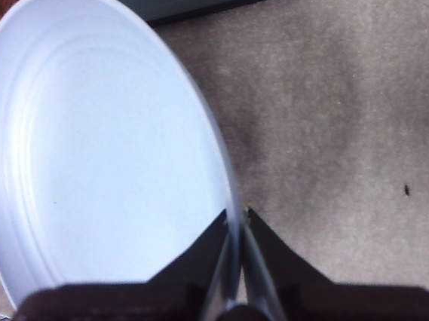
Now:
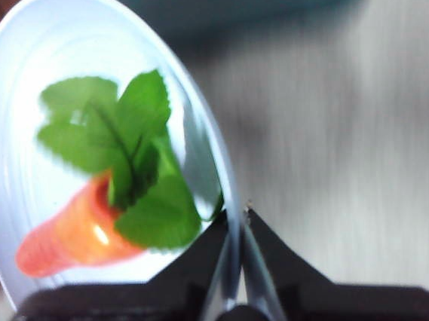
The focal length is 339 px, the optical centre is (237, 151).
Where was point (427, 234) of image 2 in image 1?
[373, 170]
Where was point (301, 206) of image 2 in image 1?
[266, 155]
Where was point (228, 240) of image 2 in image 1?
on the gripper
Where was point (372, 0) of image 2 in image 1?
out of view
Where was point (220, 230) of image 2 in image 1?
on the gripper
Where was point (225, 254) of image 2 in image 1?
on the gripper
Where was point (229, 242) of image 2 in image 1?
on the gripper
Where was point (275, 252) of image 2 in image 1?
on the gripper
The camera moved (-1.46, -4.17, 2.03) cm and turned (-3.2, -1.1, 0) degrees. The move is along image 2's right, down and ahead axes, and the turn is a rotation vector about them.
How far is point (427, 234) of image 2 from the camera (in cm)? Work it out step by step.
Match in image 1: (373, 170)
Lens distortion: small
Corrected for the turn = (373, 170) rotated by (3.2, 1.1, 0) degrees = (380, 151)
Shift in y = 151 − 234 = -83 px
Pixels from centre = 151 − 151 = 0 px
Depth = (focal length × move down − pixels from centre × move ahead) / shift = (339 × (-4.17) − 0 × 2.03) / (-83) = (-1413.63 − 0) / (-83) = -1413.63 / (-83) = 17.0 cm
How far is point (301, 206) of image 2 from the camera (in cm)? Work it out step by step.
Match in image 1: (266, 155)
Lens distortion: small
Corrected for the turn = (266, 155) rotated by (3.2, 1.1, 0) degrees = (273, 136)
Shift in y = 136 − 206 = -70 px
Pixels from centre = 136 − 151 = -15 px
Depth = (focal length × move down − pixels from centre × move ahead) / shift = (339 × (-4.17) − (-15) × 2.03) / (-70) = (-1413.63 − (-30.45)) / (-70) = -1383.18 / (-70) = 19.8 cm
